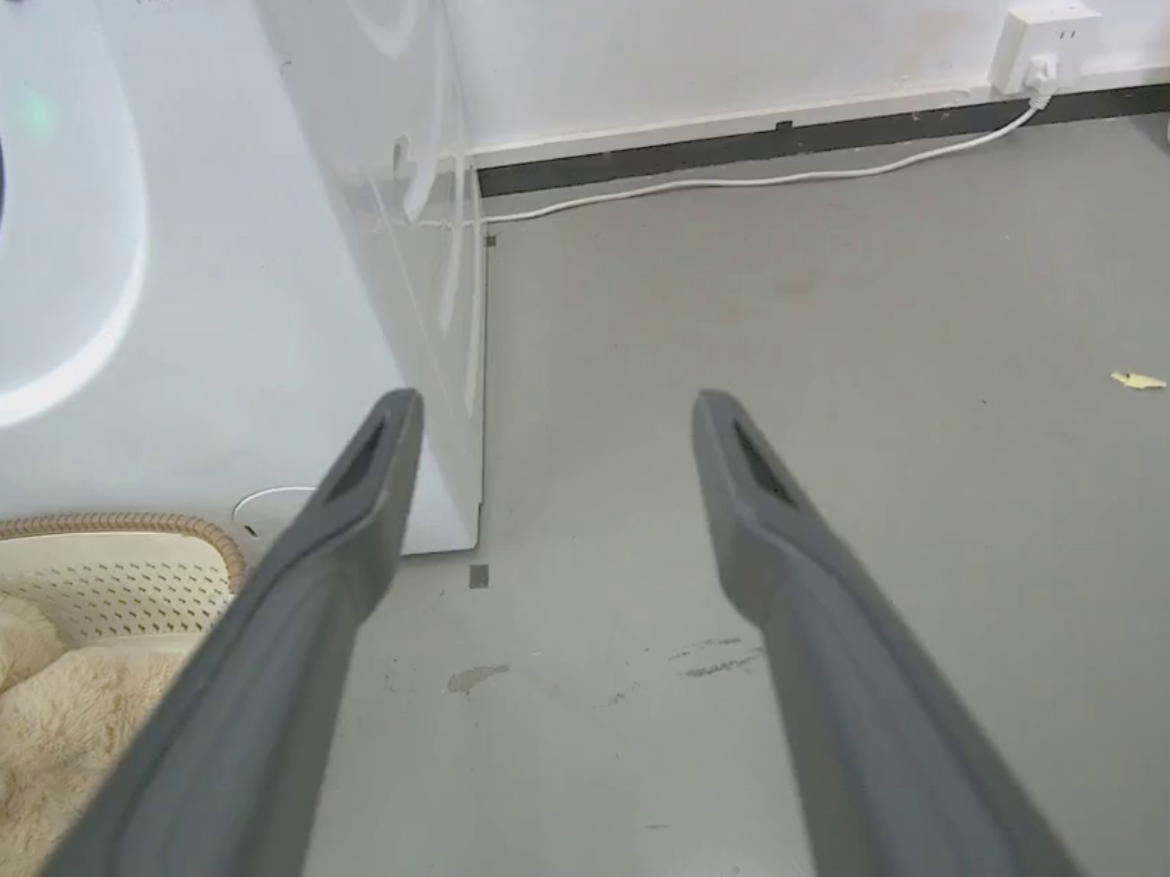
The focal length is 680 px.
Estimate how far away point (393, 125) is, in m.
0.42
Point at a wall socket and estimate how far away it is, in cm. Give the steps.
Location: (1056, 28)
Edges: (997, 51), (1096, 46)
Size in the image = √((1096 − 997)² + (51 − 46)²) = 99 px
Physical size ≈ 11.1 cm
Distance = focal length × physical size / size in the image = 680 × 11.1 / 99 = 76.2 cm
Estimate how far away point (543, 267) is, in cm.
81.6
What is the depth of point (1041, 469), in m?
0.55
